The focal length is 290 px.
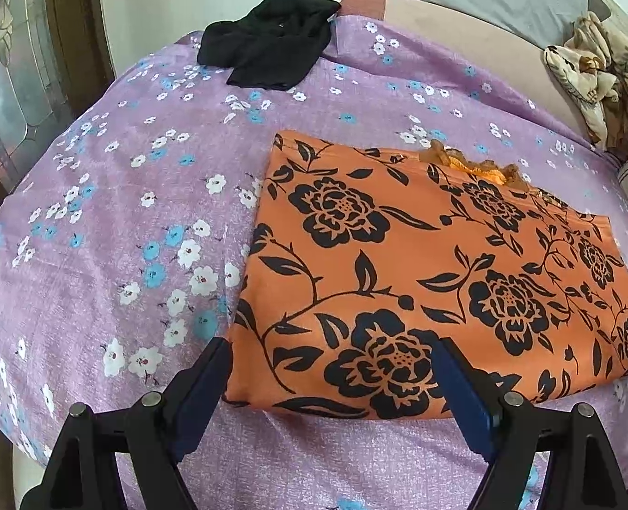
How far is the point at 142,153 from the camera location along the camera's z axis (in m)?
0.31

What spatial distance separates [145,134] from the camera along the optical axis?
33.5 cm

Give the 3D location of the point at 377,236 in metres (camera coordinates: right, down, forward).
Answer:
(0.048, -0.014, 0.211)

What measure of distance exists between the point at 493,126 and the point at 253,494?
1.941 feet

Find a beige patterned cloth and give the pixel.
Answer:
(608, 70)

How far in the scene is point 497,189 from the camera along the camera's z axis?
274mm

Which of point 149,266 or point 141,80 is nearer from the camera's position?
point 149,266

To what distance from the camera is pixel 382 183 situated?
0.25 metres

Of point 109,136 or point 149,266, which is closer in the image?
point 149,266

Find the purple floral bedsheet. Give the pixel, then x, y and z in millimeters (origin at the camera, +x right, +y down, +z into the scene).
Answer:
(101,223), at (-220, -34, 233)

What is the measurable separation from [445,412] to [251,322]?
5.21 inches

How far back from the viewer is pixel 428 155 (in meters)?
0.30

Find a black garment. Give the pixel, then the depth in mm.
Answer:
(271,51), 416 mm

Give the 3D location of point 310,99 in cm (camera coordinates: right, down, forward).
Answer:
(-0.8, -24.3, 39.8)

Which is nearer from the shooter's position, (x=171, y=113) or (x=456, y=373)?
(x=456, y=373)

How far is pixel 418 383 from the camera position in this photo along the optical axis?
5.86 inches

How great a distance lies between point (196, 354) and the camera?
0.17 m

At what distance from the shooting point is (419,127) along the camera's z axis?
369 millimetres

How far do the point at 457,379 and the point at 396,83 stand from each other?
20.45 inches

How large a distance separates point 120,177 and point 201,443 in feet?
0.99
